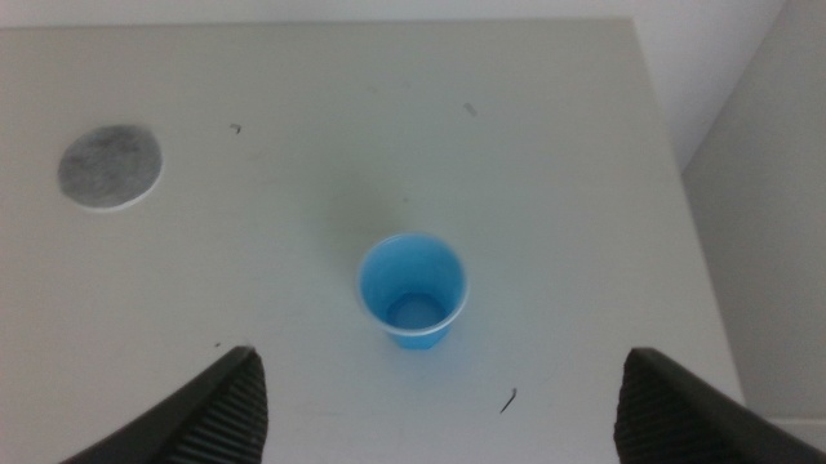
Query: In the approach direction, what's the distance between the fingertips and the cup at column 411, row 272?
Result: about 27.5 centimeters
